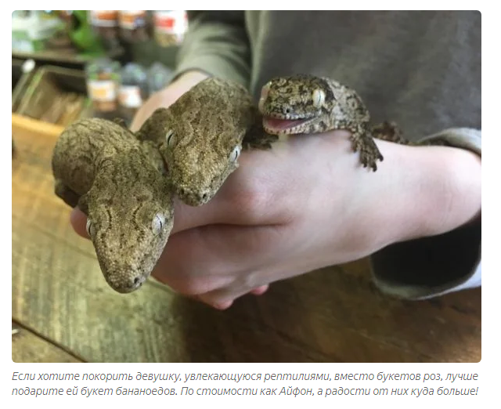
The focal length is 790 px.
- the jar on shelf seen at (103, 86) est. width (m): 0.06
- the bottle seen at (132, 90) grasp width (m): 0.06
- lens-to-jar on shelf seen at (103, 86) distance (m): 1.57
